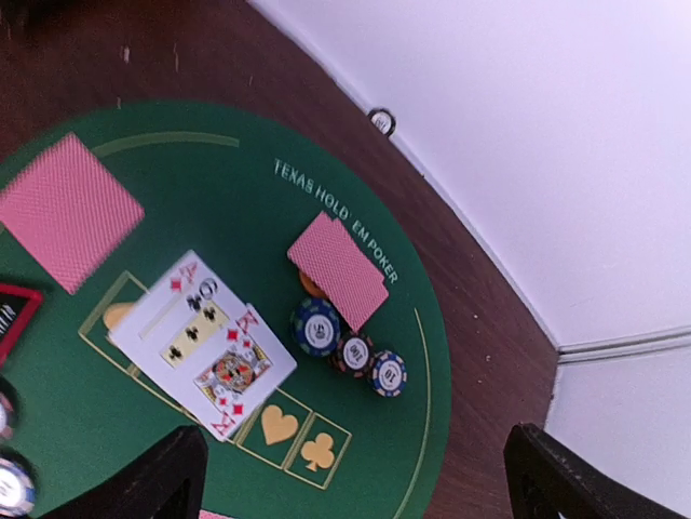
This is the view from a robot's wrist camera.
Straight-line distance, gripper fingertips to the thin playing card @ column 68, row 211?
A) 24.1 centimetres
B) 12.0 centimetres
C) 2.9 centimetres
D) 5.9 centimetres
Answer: A)
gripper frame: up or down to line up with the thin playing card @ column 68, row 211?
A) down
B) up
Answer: B)
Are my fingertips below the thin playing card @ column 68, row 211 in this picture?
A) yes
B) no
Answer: A)
